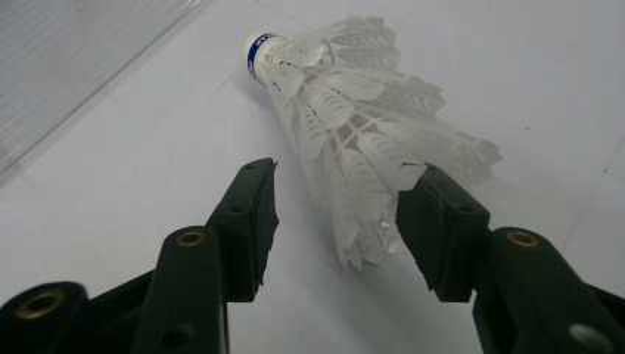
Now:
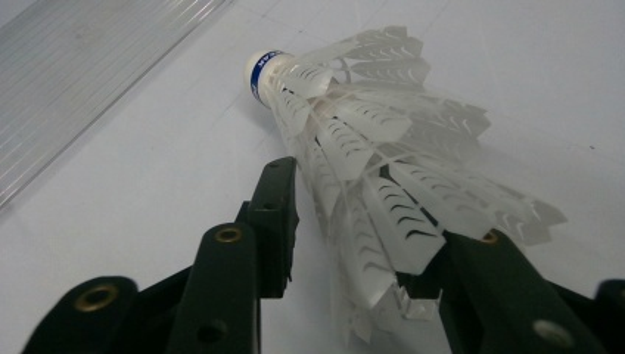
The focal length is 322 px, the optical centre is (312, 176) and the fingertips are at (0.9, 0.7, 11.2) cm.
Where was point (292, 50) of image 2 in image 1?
[284, 34]
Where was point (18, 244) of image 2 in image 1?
[27, 199]
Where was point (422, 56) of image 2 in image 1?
[395, 46]
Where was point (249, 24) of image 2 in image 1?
[244, 8]
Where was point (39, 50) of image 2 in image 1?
[38, 21]
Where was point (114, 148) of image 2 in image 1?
[117, 116]
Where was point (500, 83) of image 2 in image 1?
[458, 72]
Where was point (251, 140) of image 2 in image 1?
[245, 112]
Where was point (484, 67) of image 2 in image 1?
[446, 58]
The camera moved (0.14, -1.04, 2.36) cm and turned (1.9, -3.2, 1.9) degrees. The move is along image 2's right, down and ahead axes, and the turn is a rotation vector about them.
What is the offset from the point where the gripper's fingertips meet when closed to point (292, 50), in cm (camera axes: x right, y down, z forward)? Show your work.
Match in image 1: (284, 34)
Lens distortion: small
Corrected for the turn = (284, 34) rotated by (-1.9, 3.2, -1.9) degrees = (298, 48)
Parallax in x = 298 - 292 = 6 px, too small to triangulate
Depth by eye ≈ 17.7 cm
Right of the camera = (x - centre x) × depth / focal length = (292 - 312) × 17.7 / 322 = -1.1 cm
Down from the camera = (y - centre y) × depth / focal length = (50 - 176) × 17.7 / 322 = -6.9 cm
From the fingertips = (right, down, depth) - fingertips = (-1.1, -6.9, 17.7) - (0.9, 0.7, 11.2) = (-2.0, -7.6, 6.5) cm
If I closed now, would that point be between the fingertips? no
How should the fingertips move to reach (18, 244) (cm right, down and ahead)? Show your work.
Match in image 1: (27, 199)
Lens distortion: small
Corrected for the turn = (27, 199) rotated by (-1.9, 3.2, -1.9) degrees = (58, 217)
Parallax in x = 58 - 18 = 40 px
Pixels from centre = 58 - 312 = -254 px
Depth = (focal length × move right - pixels from centre × move ahead) / parallax = (322 × 0.14 - (-254) × 2.36) / 40 = (45.08 - (-599.44)) / 40 = 644.52 / 40 = 16.1 cm
Right of the camera = (x - centre x) × depth / focal length = (18 - 312) × 16.1 / 322 = -14.7 cm
Down from the camera = (y - centre y) × depth / focal length = (244 - 176) × 16.1 / 322 = 3.4 cm
From the fingertips = (right, down, depth) - fingertips = (-14.7, 3.4, 16.1) - (0.9, 0.7, 11.2) = (-15.6, 2.7, 4.9) cm
If I closed now, would that point be between the fingertips? no
